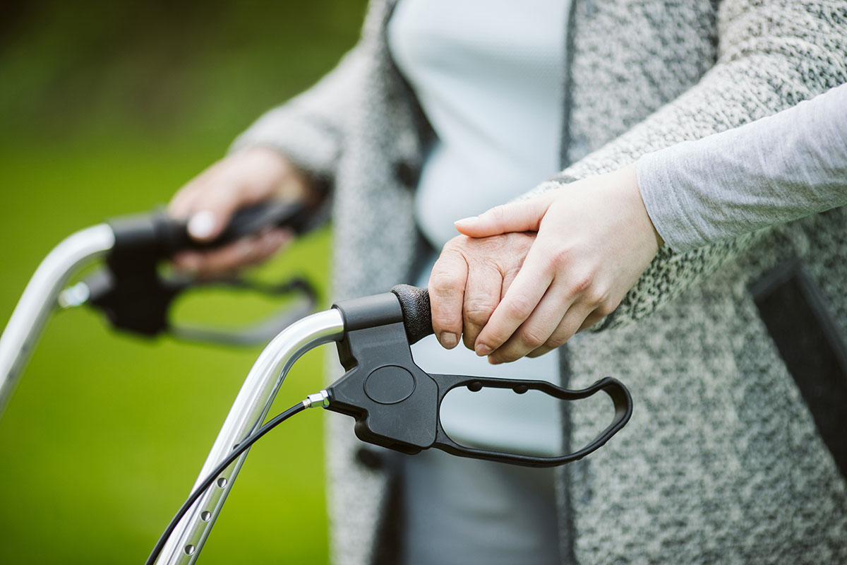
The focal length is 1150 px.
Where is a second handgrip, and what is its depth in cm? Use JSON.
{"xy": [178, 238], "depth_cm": 102.7}
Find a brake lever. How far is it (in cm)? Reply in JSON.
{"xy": [418, 391], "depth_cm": 67.7}
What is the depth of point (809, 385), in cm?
79.4
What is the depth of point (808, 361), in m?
0.790
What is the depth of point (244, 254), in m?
1.079
